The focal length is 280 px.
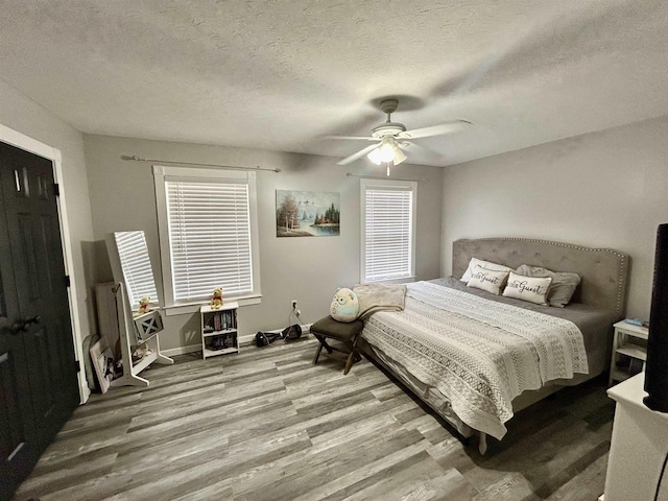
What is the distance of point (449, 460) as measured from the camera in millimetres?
1837

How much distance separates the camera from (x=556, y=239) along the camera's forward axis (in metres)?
3.28

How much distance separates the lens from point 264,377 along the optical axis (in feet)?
9.25

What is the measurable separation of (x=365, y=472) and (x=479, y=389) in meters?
0.90

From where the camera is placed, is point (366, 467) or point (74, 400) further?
point (74, 400)

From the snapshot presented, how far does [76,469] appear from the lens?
1.80m

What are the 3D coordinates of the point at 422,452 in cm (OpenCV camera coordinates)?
(60, 138, 190)

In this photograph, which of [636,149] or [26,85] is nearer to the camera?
[26,85]

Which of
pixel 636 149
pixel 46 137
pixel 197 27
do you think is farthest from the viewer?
pixel 636 149

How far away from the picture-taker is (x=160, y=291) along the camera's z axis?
3.18 m

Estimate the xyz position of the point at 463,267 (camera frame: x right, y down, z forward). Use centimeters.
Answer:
(201, 27, 432)

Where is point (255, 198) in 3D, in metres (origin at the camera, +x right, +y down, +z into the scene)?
(-0.98, -0.64, 3.45)

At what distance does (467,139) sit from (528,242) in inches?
60.4

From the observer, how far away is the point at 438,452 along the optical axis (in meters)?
1.90

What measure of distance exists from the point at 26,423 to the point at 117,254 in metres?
1.41

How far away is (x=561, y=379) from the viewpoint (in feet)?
7.65

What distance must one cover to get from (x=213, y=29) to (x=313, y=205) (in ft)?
8.31

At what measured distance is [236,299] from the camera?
11.5 ft

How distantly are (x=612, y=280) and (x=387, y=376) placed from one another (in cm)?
243

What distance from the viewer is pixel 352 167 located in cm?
398

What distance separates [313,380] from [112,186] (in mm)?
2871

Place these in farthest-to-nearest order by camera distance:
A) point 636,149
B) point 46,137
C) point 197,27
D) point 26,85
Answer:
point 636,149 > point 46,137 > point 26,85 > point 197,27

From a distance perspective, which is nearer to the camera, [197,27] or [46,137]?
[197,27]
